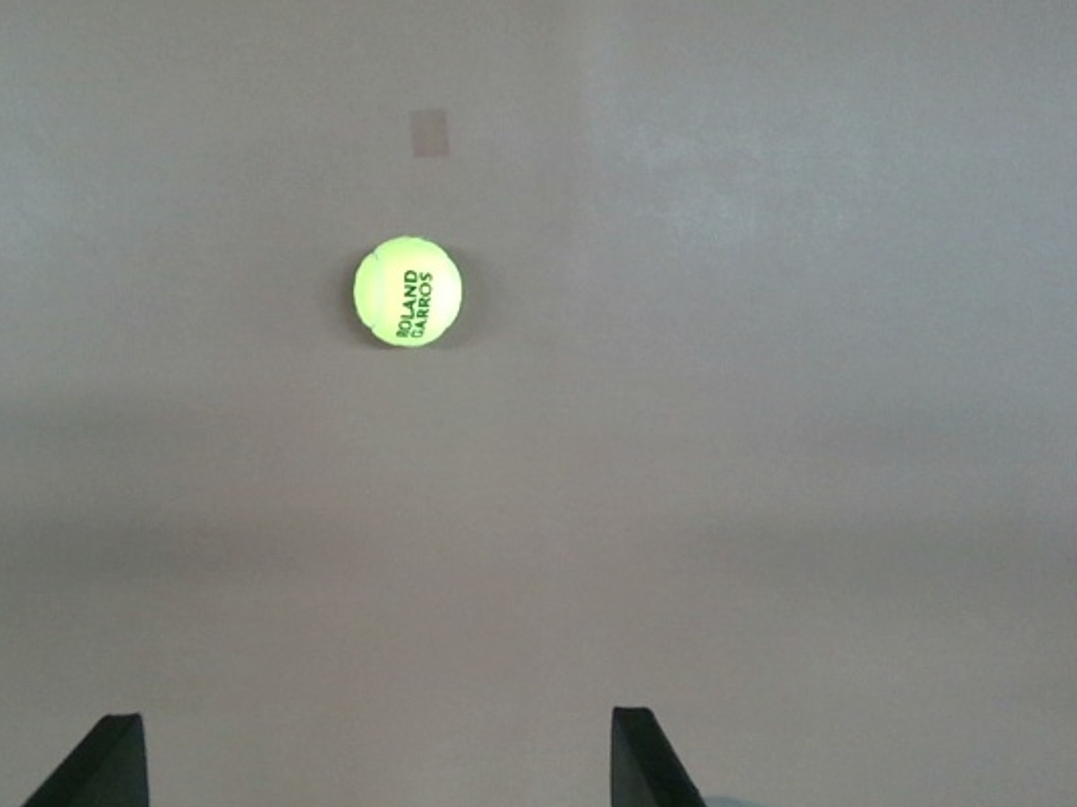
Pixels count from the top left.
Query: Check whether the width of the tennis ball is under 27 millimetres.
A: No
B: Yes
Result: A: No
